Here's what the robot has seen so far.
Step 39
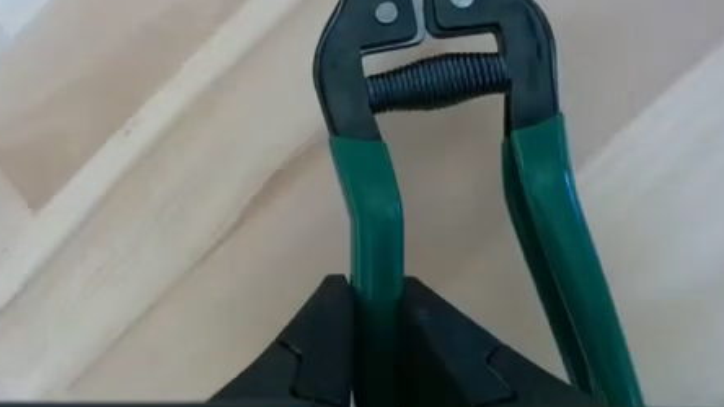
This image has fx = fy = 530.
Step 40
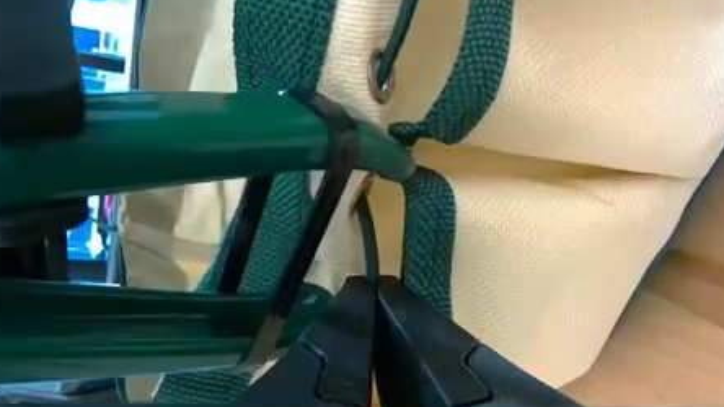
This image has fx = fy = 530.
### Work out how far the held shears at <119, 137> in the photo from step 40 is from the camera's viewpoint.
7.4 cm

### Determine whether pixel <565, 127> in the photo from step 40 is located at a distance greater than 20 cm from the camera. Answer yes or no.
No

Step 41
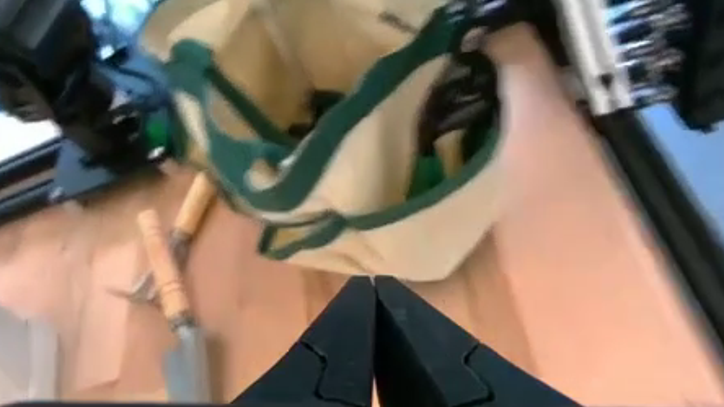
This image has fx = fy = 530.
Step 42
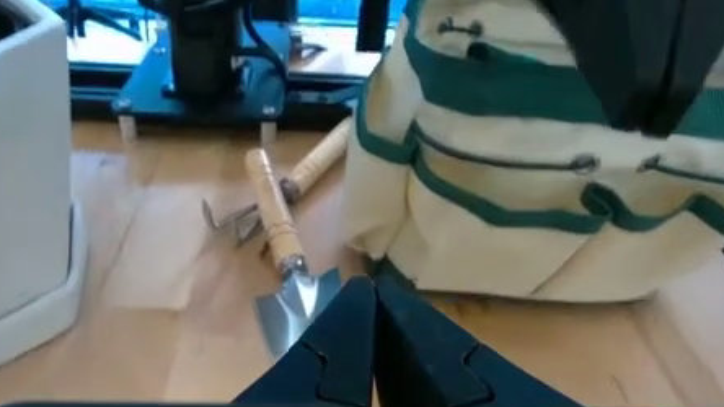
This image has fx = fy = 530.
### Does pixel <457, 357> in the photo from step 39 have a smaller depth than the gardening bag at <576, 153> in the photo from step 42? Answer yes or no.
Yes

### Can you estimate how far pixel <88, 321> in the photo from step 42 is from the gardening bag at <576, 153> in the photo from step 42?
23.2 cm

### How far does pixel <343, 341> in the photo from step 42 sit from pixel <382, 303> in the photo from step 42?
1.7 cm

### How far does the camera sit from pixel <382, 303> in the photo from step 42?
9.1 cm

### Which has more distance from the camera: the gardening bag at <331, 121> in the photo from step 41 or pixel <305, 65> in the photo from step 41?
Pixel <305, 65> in the photo from step 41

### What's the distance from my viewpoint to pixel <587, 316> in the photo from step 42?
29.3 cm

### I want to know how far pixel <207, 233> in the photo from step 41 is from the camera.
38.9 cm

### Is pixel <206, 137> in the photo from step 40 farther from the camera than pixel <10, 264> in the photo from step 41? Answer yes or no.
No

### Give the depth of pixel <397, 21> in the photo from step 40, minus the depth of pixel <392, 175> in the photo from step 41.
-13.1 cm

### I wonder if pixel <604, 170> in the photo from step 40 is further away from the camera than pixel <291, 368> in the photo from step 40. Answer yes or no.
Yes

